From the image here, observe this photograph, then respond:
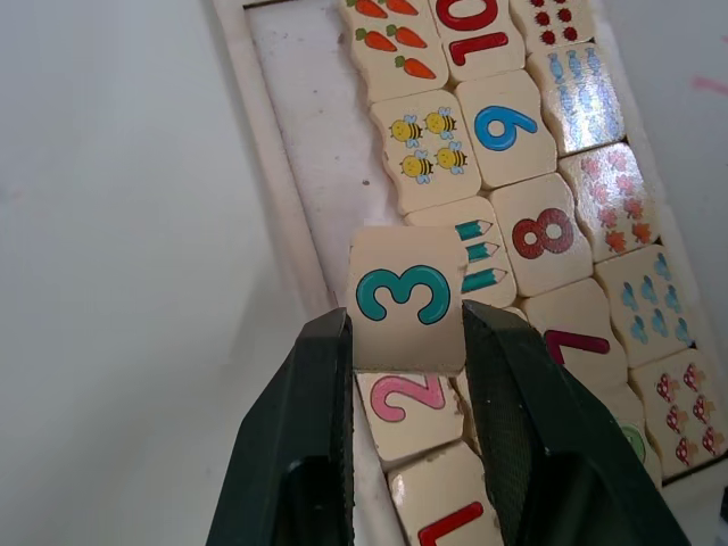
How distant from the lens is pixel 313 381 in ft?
0.23

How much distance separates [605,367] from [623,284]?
0.091 ft

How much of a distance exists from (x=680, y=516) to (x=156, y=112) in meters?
0.21

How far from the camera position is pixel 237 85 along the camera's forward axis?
135 mm

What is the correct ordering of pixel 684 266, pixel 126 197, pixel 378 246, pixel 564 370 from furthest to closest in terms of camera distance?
pixel 684 266 → pixel 126 197 → pixel 378 246 → pixel 564 370

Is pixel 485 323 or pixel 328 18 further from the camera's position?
pixel 328 18

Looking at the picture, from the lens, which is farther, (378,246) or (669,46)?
(669,46)

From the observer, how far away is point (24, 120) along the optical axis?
0.412ft

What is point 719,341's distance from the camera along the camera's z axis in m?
0.15

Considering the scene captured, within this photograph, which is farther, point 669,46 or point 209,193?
point 669,46

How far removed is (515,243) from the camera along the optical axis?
0.14 m

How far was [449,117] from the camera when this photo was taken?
14.0cm

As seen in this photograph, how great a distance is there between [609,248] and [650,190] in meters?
0.03

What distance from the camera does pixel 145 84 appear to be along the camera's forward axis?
0.431 feet

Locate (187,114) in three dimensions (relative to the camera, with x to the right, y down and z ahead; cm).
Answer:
(-5.3, -4.7, 13.3)

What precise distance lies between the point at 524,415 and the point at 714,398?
0.415 ft

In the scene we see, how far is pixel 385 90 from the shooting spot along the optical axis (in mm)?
138

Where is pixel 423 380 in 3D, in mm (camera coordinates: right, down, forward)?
(18, 32, 131)

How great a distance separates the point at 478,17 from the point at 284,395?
0.14 m

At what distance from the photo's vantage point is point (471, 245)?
0.14 metres

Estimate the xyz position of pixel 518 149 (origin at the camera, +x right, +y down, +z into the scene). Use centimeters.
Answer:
(4.9, -3.9, 14.2)

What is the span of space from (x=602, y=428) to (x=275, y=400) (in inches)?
1.84

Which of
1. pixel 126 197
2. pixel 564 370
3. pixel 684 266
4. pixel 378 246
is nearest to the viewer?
pixel 564 370
